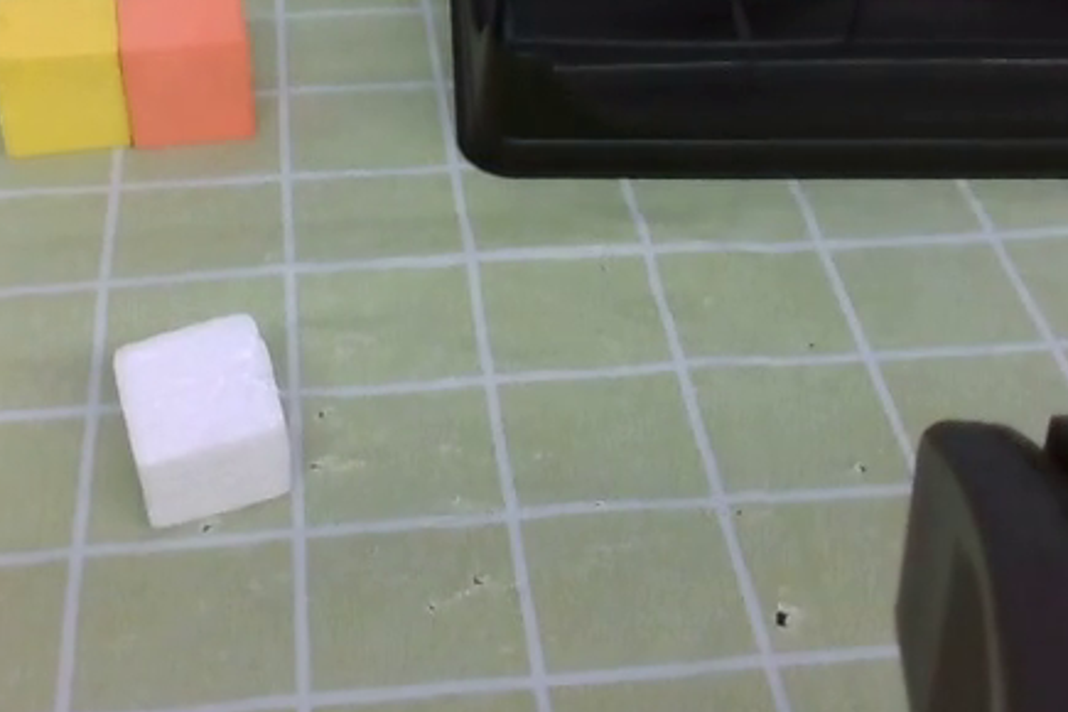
(1) I'm about to grab the white cube. How wide is it? Roughly is fine.
Solution: Around 36 millimetres, I'd say.
